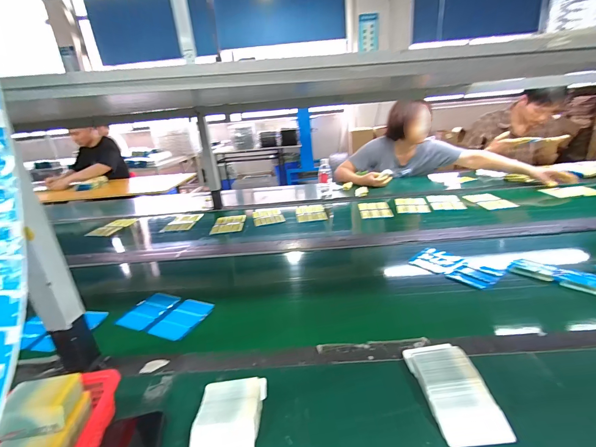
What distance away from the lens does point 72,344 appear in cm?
52.0

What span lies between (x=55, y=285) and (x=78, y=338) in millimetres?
117

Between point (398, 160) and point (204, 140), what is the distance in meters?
1.108

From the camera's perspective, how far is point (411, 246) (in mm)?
960

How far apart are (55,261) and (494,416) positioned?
2.244 feet

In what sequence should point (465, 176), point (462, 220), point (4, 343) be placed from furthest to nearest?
point (465, 176) → point (462, 220) → point (4, 343)

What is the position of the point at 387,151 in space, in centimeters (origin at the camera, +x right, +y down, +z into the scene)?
(53.0, -42.7, 177.4)

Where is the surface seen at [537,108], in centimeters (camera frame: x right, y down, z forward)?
(129.9, -62.1, 161.8)

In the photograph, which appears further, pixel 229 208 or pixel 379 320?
pixel 229 208

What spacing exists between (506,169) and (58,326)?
6.007ft

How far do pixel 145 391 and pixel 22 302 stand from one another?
0.825 feet

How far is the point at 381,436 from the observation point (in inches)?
15.71

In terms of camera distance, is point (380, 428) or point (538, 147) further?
point (538, 147)

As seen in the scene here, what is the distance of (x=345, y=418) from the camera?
1.385 feet

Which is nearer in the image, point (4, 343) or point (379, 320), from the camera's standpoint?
point (4, 343)

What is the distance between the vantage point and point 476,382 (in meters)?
0.430

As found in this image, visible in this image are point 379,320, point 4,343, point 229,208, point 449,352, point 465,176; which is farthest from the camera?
point 465,176

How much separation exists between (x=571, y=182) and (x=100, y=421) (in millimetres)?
1664

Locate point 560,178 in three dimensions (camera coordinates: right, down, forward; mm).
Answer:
(1087, -184, 1237)

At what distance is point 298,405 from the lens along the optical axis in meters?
0.442

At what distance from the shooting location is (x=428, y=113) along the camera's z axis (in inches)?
63.06

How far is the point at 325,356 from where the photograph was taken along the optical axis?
0.530 meters

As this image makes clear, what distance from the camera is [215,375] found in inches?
20.08
